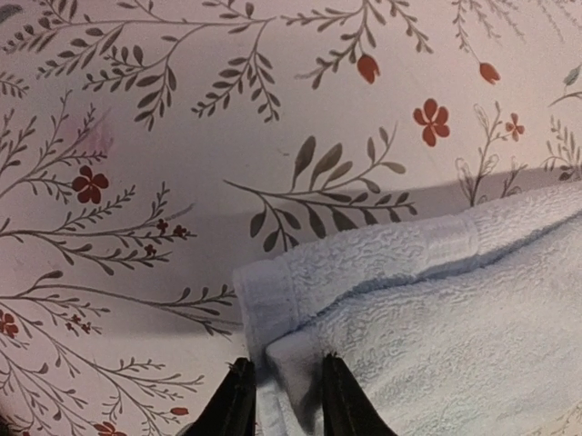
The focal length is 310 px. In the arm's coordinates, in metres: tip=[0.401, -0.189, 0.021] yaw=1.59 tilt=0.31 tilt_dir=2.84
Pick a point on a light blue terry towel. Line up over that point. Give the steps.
Light blue terry towel: pixel (451, 313)
Where the gripper would land: (289, 370)
Gap right in the picture ~ 0.059 m
Gap up in the picture ~ 0.014 m
Picture right, in the arm's axes = (cos(yaw), sin(yaw)) = (cos(1.59), sin(1.59)) = (-0.019, 1.000)
Picture up, in the arm's axes = (-sin(yaw), cos(yaw)) = (-1.000, -0.019)
Move = gap right * picture right + gap up * picture up = 0.059 * (-0.019, 1.000) + 0.014 * (-1.000, -0.019) = (-0.015, 0.059) m
Goal = tip + move = (0.401, -0.189) + (-0.015, 0.059) = (0.386, -0.130) m
Distance to move = sqrt((-0.015)**2 + 0.059**2) = 0.061 m
Lined up already (within 0.02 m)? 0.061 >= 0.02, so no
